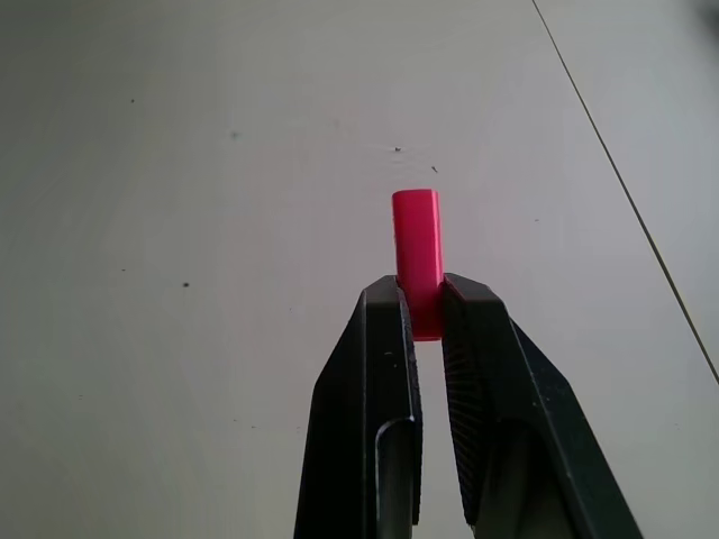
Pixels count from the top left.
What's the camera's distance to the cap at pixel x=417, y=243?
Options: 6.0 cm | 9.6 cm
9.6 cm

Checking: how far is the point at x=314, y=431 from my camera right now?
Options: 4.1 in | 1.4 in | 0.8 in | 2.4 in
2.4 in

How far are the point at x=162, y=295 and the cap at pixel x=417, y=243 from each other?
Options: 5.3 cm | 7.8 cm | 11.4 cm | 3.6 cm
11.4 cm

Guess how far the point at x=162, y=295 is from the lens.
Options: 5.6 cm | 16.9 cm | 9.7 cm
16.9 cm

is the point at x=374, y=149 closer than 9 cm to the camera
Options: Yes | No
No

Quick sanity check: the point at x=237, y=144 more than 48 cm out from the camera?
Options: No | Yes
No

